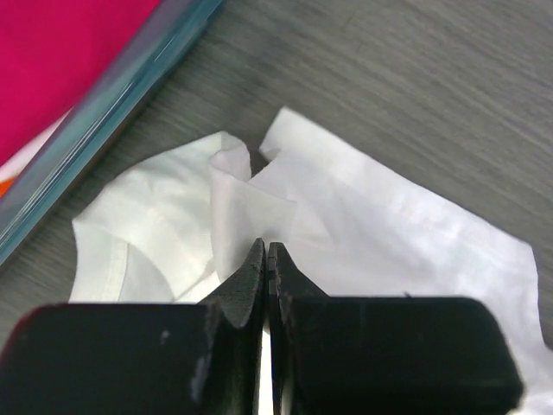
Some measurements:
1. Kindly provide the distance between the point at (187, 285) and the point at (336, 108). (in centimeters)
14.0
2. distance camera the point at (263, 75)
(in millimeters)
199
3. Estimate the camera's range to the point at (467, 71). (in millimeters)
198
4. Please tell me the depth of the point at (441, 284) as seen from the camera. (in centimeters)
20.9
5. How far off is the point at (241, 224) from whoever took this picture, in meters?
0.169
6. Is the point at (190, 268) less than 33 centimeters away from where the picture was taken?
yep
